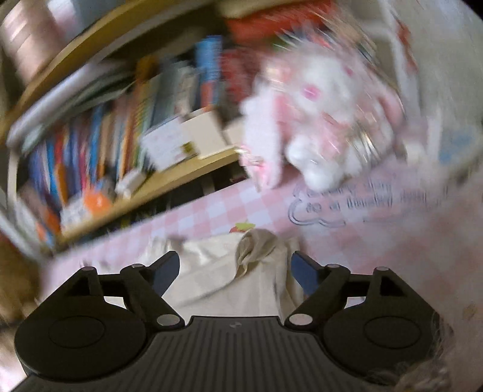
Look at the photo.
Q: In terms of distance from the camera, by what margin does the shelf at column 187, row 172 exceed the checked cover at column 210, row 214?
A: About 1.9 inches further away.
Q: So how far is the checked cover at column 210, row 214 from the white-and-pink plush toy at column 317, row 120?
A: Straight line: 7.4 inches.
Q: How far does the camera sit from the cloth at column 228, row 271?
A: 8.9 inches, roughly.
